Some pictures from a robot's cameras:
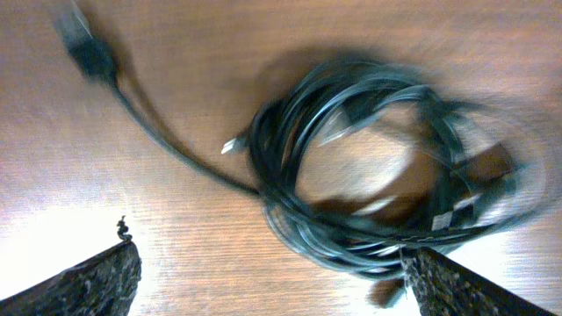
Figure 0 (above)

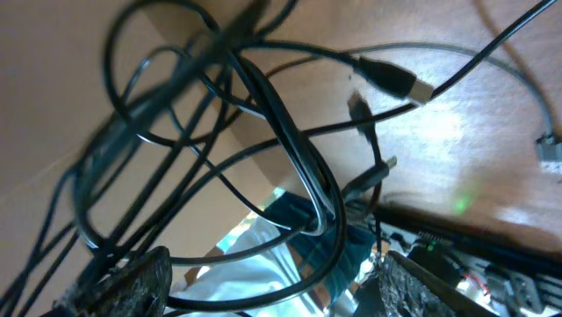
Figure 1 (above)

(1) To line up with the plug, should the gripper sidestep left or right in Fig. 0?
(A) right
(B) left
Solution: B
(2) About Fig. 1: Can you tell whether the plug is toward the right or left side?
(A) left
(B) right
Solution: B
